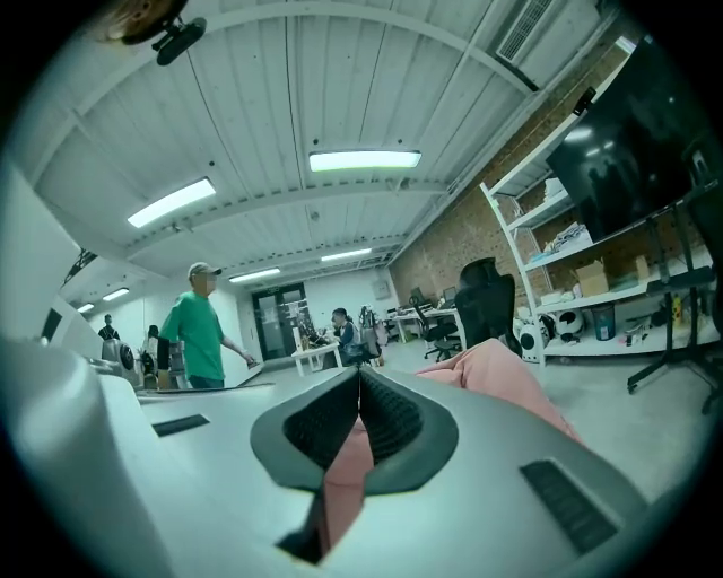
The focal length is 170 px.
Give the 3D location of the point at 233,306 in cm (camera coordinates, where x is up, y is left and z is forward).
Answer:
(-54.3, 339.2, 386.8)

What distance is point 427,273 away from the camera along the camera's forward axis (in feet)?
12.833

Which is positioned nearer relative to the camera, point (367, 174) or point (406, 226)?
point (367, 174)

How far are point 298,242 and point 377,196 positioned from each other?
191.4cm

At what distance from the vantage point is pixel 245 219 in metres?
2.335

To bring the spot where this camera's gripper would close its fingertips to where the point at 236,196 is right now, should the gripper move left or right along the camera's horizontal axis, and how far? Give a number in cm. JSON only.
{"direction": "left", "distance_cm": 167.8}

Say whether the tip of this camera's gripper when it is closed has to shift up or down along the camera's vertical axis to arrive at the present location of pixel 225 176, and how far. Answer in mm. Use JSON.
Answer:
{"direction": "up", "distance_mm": 1344}

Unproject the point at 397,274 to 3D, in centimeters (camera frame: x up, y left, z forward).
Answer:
(36.2, -114.2, 550.2)

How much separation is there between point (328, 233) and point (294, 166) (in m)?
1.794

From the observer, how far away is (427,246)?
3.711 m

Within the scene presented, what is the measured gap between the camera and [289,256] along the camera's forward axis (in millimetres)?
3900

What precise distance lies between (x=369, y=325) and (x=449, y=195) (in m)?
2.575

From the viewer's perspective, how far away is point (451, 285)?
10.437ft

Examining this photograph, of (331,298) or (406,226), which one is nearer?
(406,226)

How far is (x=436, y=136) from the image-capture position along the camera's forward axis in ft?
5.460

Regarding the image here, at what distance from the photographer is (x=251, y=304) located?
470.4 cm

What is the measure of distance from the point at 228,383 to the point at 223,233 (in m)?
3.107

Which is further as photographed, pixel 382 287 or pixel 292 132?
pixel 382 287

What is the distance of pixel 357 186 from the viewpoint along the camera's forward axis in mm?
2288

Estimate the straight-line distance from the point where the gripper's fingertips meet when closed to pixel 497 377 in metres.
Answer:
0.356

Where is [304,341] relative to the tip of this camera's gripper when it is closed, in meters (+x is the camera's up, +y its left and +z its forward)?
(-0.671, 0.743, 1.995)

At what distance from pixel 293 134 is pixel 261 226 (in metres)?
1.739

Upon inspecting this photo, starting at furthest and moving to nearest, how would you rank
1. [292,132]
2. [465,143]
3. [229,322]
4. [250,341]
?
[250,341], [229,322], [465,143], [292,132]

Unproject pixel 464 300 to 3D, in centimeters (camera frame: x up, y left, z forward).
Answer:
(-9.2, -63.5, 96.3)

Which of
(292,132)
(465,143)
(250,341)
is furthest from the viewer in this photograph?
(250,341)

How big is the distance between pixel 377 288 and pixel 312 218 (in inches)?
107.91

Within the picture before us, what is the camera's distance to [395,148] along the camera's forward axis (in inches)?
70.99
